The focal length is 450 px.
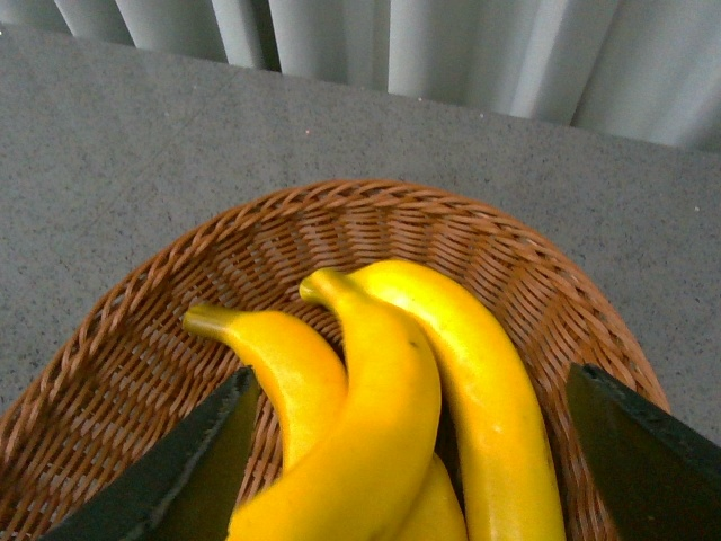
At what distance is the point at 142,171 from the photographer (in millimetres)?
361

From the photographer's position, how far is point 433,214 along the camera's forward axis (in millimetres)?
239

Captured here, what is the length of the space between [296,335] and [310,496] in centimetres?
8.4

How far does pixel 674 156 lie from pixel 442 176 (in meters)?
0.193

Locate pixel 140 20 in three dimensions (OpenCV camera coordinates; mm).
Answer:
(-230, -266, 463)

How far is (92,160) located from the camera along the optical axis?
0.371 m

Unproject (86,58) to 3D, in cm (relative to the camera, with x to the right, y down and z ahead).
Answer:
(-29.0, -23.0, 46.8)

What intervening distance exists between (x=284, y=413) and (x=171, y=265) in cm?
9.5

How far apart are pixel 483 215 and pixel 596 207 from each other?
0.143 m

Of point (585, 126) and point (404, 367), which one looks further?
point (585, 126)

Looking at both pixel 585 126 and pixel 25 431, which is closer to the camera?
pixel 25 431

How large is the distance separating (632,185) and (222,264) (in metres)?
0.304

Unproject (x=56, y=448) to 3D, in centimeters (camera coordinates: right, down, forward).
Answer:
(-12.8, 7.2, 18.7)

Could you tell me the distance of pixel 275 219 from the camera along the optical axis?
0.802 ft

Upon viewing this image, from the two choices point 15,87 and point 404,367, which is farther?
point 15,87

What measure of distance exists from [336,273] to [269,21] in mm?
316

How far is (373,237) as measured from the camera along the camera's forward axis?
25.8 centimetres

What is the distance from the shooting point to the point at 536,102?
0.396 meters

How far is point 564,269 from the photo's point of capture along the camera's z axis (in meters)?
0.210

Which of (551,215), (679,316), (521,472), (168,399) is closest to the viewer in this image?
(521,472)

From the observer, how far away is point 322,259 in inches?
10.40

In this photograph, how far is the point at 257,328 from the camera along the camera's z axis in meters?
0.216

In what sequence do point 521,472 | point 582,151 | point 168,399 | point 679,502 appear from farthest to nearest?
point 582,151 > point 168,399 > point 521,472 > point 679,502
